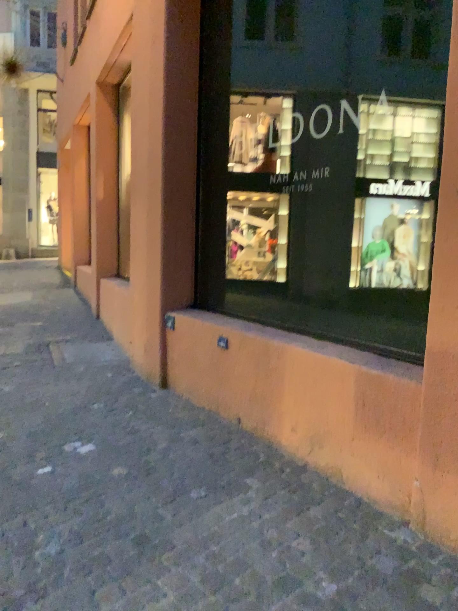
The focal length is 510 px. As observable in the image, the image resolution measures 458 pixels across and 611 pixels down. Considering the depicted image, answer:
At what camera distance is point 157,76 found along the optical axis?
3916 millimetres

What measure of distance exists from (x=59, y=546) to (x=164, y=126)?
2.99 metres

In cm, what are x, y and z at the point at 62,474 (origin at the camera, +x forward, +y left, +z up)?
(275, 90, -96)

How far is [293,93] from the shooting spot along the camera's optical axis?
10.5 ft

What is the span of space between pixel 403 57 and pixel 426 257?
40.0 inches

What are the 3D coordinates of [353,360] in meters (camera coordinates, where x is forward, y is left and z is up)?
(2.58, -0.64, -0.31)

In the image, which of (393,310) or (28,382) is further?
(28,382)

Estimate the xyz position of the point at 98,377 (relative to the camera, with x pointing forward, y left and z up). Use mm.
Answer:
(4402, 1131, -680)

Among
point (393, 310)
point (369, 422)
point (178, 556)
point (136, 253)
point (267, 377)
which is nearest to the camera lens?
point (178, 556)

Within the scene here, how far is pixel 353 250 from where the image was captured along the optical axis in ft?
9.39

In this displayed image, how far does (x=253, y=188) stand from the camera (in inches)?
141

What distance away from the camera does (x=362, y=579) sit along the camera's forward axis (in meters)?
1.91

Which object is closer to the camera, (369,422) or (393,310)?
(369,422)

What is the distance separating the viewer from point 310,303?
317 centimetres

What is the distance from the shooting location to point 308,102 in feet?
10.2

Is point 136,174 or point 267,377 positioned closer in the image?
point 267,377

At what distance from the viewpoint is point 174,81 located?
12.9ft

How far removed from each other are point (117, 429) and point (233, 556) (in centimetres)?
151

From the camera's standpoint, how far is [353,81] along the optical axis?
2805 mm

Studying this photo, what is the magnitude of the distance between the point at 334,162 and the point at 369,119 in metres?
0.32

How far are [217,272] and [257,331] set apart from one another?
3.19 feet

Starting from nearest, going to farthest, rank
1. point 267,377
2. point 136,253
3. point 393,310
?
point 393,310 < point 267,377 < point 136,253

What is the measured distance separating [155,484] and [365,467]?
1.06m
